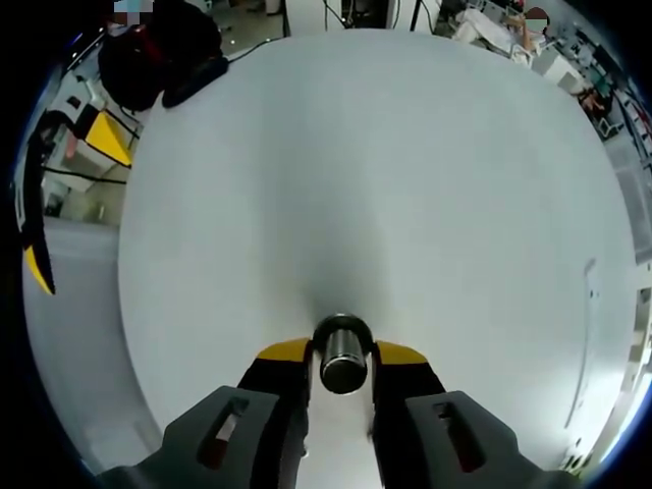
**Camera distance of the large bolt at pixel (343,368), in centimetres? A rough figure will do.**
8 cm.

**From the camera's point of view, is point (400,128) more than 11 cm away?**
Yes.

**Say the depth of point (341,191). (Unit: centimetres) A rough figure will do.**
15 cm.

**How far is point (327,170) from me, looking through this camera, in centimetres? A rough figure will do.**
15 cm.

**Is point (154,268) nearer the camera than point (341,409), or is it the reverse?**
Point (341,409).

